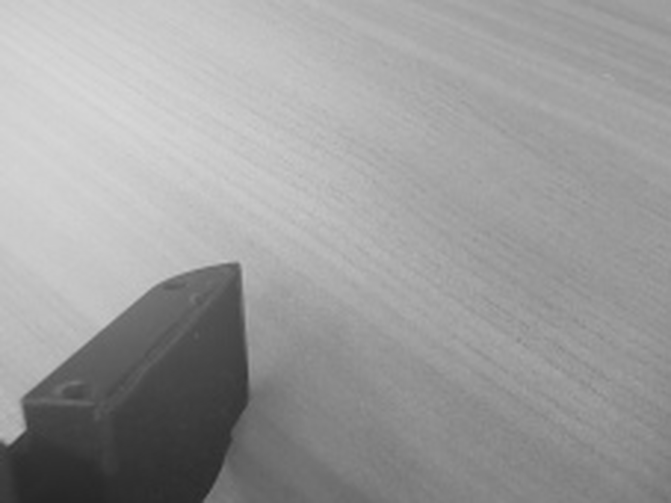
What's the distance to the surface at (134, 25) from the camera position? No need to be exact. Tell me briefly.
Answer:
Estimated at 16 centimetres.
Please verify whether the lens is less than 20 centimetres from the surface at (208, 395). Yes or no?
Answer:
Yes.
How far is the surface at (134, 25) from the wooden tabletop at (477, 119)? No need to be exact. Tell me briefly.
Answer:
About 8 centimetres apart.
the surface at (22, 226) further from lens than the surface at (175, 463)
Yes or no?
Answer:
Yes.
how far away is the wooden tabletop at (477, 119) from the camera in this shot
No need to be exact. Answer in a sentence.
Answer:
I'd say 13 centimetres.
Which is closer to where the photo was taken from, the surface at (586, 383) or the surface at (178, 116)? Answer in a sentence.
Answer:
The surface at (586, 383) is nearer the lens.
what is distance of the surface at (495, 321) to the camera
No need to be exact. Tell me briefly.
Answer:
About 11 centimetres from the camera.
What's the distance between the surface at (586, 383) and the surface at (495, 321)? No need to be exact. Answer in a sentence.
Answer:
I'd say 2 centimetres.
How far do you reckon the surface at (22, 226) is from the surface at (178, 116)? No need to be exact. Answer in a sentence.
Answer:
It's about 4 centimetres.
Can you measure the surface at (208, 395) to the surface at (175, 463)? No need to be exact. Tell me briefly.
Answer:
1 centimetre
